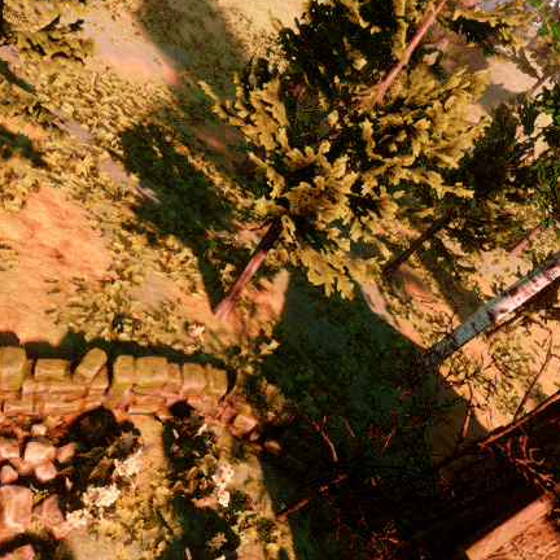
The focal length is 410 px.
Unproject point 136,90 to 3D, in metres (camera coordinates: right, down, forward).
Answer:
(-6.73, -8.76, 19.93)

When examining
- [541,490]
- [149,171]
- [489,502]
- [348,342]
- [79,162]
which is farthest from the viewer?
[149,171]

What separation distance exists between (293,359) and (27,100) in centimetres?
762

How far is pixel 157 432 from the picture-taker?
6.75m

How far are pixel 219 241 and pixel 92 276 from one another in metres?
4.42

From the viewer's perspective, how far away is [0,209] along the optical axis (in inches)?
331

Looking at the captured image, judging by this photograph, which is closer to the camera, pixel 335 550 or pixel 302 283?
pixel 335 550

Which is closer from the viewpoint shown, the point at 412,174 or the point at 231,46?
the point at 412,174

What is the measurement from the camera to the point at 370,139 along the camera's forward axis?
248 inches

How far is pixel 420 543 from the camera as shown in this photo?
5350 millimetres

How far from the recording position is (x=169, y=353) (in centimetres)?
810

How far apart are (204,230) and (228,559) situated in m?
8.95

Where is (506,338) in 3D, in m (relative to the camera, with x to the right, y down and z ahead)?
(11.08, 2.99, 20.59)

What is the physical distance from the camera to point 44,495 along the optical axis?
501cm

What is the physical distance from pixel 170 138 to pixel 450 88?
532 inches

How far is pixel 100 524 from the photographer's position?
5.30 m

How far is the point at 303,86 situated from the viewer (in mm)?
17580

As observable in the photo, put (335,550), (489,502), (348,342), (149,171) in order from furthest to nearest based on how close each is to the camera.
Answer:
(149,171)
(348,342)
(335,550)
(489,502)

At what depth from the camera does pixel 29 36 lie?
25.4 ft

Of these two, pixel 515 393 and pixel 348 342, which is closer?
pixel 348 342

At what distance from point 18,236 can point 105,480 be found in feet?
17.8

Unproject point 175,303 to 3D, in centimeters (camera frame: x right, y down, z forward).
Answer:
(-239, 58, 936)

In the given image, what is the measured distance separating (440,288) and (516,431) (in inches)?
399
